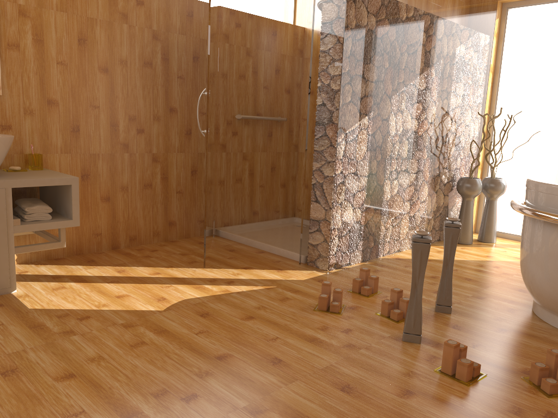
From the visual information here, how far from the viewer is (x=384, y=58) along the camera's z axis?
3.05 m

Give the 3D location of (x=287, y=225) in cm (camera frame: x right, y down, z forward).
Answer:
(8, 15, 430)

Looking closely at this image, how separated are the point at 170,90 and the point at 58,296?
166 centimetres

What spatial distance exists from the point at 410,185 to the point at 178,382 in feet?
7.79

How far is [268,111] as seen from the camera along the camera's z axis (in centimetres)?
411

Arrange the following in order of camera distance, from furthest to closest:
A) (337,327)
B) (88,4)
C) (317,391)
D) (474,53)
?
(474,53) > (88,4) > (337,327) > (317,391)

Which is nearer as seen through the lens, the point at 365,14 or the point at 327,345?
the point at 327,345

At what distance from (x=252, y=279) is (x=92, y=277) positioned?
90cm

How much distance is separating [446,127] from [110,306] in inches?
109

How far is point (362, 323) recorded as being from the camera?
225 cm

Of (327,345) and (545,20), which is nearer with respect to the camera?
(327,345)

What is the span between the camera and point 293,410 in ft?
5.06

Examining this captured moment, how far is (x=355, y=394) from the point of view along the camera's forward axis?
5.40 ft

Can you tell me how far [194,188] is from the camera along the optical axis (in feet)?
12.1

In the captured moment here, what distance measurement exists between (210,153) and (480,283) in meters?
1.84

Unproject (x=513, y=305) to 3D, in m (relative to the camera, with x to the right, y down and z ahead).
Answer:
(1.26, 0.52, 2.59)

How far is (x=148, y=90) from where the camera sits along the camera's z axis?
331 centimetres

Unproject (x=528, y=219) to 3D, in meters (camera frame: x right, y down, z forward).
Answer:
(1.20, 0.05, 2.32)

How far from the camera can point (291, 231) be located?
13.4ft

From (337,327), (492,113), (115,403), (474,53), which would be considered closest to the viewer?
(115,403)

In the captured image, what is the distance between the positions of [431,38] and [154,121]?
2.03 meters

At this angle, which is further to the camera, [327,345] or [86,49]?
[86,49]

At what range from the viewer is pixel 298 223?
4.42 m
